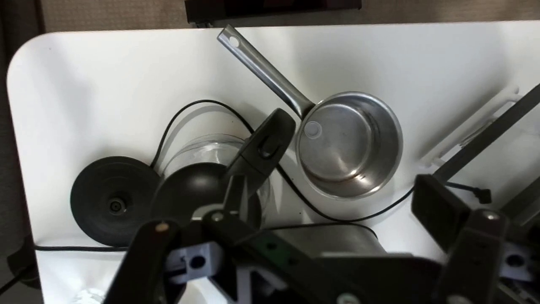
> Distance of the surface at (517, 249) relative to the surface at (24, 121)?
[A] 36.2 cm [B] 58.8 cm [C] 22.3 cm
B
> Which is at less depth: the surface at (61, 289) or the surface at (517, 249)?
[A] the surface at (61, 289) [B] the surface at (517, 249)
B
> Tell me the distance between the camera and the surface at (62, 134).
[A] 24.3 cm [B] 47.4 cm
B
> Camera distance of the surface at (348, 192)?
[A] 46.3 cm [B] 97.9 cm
A
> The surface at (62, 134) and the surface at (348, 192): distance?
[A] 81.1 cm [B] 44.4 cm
B
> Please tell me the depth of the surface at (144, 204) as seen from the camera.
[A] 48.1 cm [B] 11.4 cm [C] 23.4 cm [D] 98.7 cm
A
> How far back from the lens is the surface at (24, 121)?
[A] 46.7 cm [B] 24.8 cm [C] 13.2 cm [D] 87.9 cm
A
